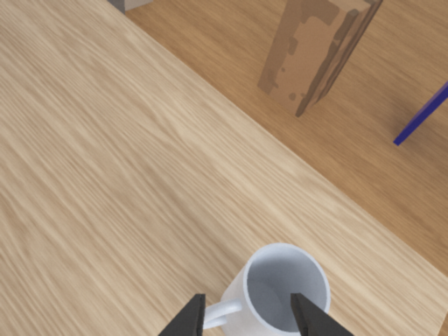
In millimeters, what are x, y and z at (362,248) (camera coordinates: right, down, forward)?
(180, 105, 429)

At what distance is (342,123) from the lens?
69.18 inches

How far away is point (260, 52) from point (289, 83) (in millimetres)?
443

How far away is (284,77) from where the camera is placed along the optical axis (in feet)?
5.343

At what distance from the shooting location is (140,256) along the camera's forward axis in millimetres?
369

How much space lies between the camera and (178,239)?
388 millimetres

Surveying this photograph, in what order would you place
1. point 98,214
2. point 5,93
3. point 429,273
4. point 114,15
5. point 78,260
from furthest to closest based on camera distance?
point 114,15 → point 5,93 → point 429,273 → point 98,214 → point 78,260

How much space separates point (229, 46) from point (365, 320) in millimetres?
1801

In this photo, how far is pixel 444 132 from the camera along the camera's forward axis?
1.885 meters

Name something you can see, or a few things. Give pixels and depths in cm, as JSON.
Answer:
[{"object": "mug", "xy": [269, 293], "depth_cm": 37.0}]

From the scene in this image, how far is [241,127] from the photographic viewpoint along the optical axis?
1.665 ft

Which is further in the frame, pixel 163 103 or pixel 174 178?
pixel 163 103

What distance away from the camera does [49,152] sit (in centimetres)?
42.0

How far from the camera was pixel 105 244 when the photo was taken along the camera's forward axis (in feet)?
1.213

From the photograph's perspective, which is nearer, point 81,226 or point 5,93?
point 81,226

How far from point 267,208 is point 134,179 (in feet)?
0.577

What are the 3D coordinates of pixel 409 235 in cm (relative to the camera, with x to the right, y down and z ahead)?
(80.8, 29.1, 144.0)

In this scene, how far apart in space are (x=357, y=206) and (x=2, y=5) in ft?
2.154
